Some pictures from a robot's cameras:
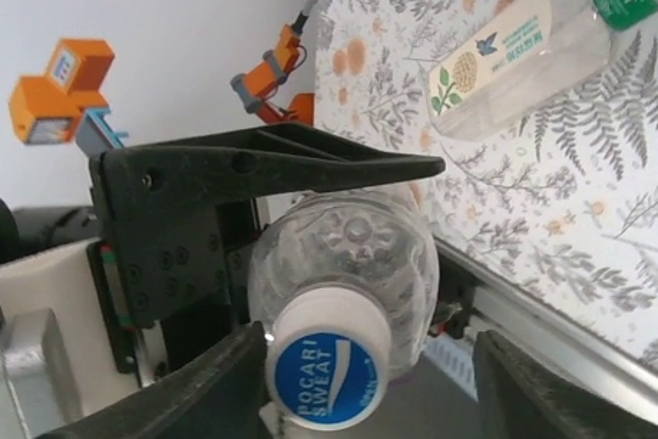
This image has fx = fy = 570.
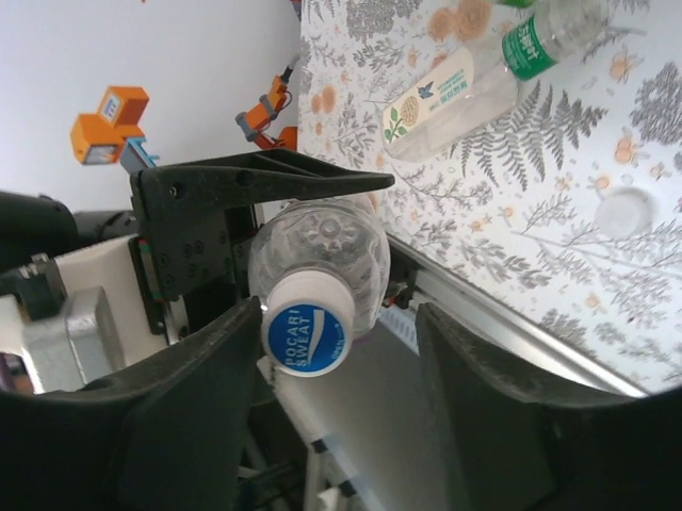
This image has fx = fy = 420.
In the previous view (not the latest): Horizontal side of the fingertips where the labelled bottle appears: right
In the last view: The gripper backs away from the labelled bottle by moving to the left.
